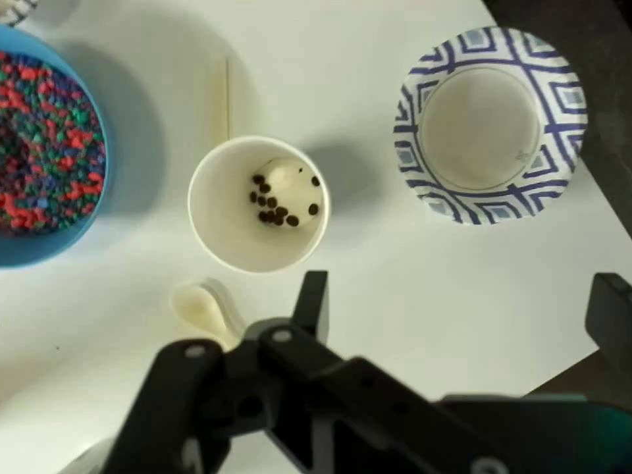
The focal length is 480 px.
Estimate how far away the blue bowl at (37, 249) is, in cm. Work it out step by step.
Real size ≈ 16.2 cm
Edge pixels: (28, 35), (28, 264)
Apparent size = 264 - 35 = 229 px
Depth = focal length * real size / apparent size = 480 * 16.2 / 229 = 34.0 cm
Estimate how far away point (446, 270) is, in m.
0.421
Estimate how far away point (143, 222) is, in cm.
41.4
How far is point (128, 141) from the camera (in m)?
0.403
